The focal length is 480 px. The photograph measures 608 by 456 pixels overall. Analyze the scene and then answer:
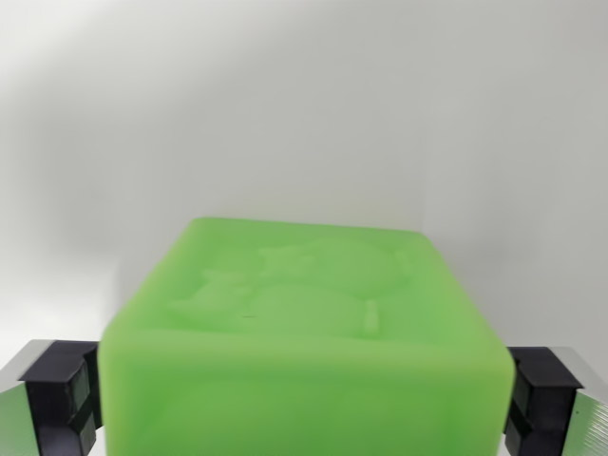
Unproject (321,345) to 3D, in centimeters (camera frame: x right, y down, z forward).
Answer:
(0.1, 1.6, 6.8)

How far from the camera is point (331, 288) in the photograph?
8.4 centimetres

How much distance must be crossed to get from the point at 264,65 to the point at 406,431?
7.3 cm

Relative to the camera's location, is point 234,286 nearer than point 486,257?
Yes

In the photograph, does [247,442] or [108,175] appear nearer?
[247,442]

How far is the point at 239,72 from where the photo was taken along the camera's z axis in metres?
0.099

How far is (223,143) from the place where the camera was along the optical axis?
10.3 cm

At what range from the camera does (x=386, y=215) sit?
0.355ft

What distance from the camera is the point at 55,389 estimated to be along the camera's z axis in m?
0.087

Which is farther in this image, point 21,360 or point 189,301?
point 21,360

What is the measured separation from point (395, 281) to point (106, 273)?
0.221ft

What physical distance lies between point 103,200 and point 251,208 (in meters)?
0.033

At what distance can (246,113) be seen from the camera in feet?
0.333

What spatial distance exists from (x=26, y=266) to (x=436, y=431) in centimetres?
9.7

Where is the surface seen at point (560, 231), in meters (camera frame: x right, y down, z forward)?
(0.056, 0.000, 0.109)

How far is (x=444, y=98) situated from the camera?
10.0 centimetres

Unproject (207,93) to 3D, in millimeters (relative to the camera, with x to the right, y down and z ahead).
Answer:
(-22, -28, 100)

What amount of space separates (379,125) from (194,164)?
0.041 metres

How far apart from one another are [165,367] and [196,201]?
5.0 cm

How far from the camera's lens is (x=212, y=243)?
0.306 ft

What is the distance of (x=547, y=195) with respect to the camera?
4.19 inches
